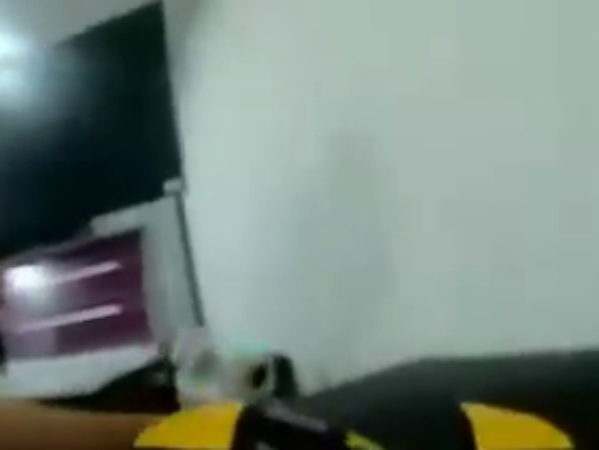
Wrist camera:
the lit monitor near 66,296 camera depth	77.1 centimeters.
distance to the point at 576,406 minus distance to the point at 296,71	-83.9 centimeters.
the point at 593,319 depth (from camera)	48.7 centimeters.
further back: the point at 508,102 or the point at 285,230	The point at 285,230.
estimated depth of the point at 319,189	111.8 centimeters.
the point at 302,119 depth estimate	115.8 centimeters.
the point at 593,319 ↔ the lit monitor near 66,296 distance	87.4 centimeters.
